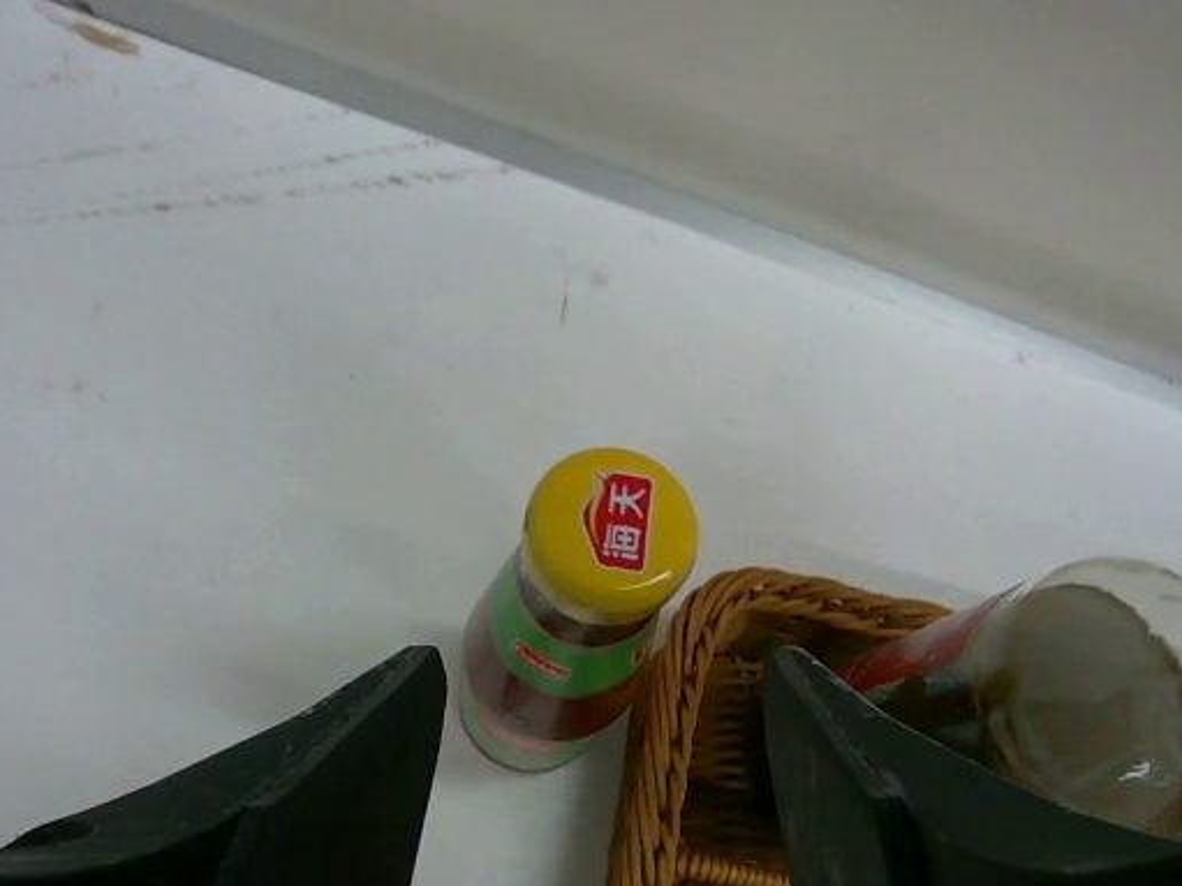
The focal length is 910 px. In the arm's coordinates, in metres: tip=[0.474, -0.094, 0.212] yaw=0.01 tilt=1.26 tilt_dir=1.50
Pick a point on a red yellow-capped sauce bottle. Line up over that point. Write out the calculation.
Red yellow-capped sauce bottle: pixel (577, 616)
Spot straight below the gripper: (491, 804)
Offset right in the picture ≈ -0.001 m
Offset up in the picture ≈ 0.015 m
Picture right, in the arm's axes = (cos(yaw), sin(yaw)) = (cos(0.01), sin(0.01)) = (1.000, 0.010)
Picture up, in the arm's axes = (-sin(yaw), cos(yaw)) = (-0.010, 1.000)
Move = offset right · picture right + offset up · picture up = -0.001 · (1.000, 0.010) + 0.015 · (-0.010, 1.000) = (-0.001, 0.015) m
Target = tip + move = (0.474, -0.094) + (-0.001, 0.015) = (0.473, -0.079) m
Distance to move = √((-0.001)² + 0.015²) = 0.015 m
Lined up already (within 0.02 m)? 0.015 < 0.02, so yes
